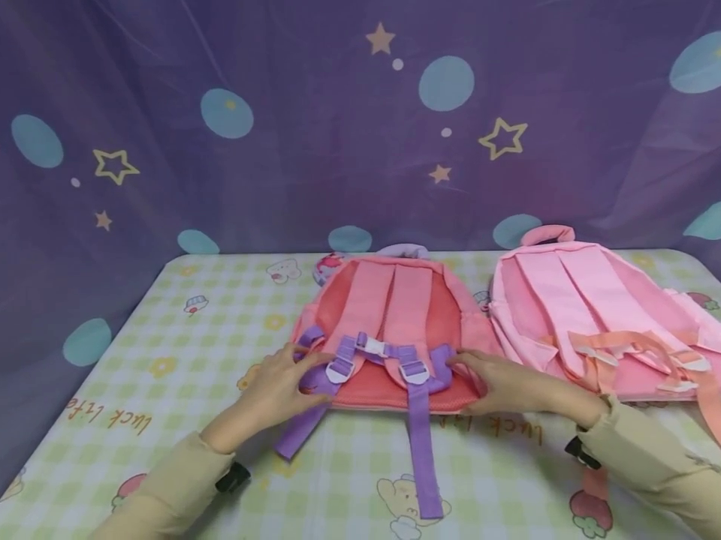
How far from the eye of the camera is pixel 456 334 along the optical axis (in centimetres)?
51.4

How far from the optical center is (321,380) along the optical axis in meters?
0.454

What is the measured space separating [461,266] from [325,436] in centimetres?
39.9

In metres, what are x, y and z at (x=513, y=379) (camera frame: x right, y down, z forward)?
(0.158, 0.126, 0.372)

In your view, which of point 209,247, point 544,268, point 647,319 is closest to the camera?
point 647,319

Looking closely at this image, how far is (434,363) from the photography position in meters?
0.470

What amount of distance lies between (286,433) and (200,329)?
0.262 metres

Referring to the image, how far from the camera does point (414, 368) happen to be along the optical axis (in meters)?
0.448

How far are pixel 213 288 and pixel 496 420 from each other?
52.4 centimetres

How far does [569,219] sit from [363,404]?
49.6 centimetres

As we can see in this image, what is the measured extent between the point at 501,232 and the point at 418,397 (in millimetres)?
398

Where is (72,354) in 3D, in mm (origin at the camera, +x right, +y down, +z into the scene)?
(-420, 138, 514)

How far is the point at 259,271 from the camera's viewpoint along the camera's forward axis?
2.275 ft

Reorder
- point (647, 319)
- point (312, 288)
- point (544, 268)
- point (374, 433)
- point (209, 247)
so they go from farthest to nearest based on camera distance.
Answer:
point (209, 247) → point (312, 288) → point (544, 268) → point (647, 319) → point (374, 433)

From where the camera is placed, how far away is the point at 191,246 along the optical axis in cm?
72.6

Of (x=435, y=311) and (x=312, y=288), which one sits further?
(x=312, y=288)

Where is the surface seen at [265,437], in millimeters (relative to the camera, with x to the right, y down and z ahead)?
(-118, 231, 442)

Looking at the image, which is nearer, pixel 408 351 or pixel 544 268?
pixel 408 351

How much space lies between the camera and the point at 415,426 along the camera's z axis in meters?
0.429

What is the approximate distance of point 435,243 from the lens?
70.1cm

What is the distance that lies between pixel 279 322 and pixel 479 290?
346 millimetres

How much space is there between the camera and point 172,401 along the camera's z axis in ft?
1.638

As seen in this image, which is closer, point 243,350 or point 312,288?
point 243,350
